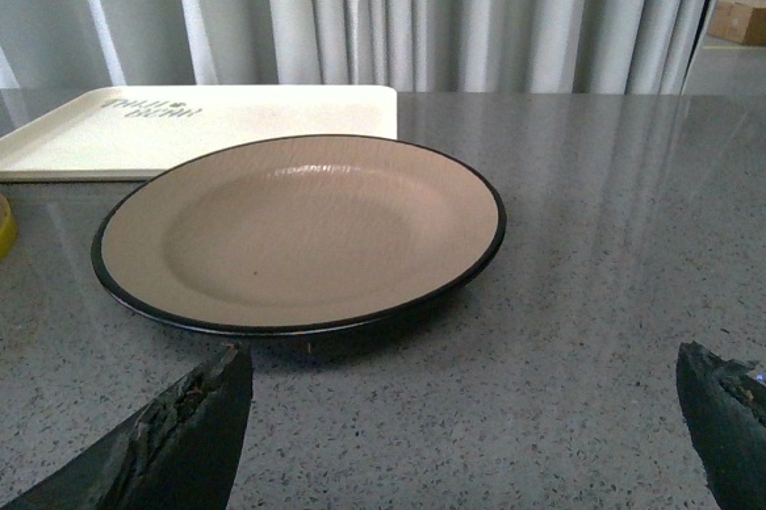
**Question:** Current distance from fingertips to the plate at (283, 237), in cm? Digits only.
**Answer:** 24.9

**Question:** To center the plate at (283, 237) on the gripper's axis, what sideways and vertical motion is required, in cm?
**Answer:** 8.9 left, 9.5 down

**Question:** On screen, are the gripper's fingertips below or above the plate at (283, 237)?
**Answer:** below

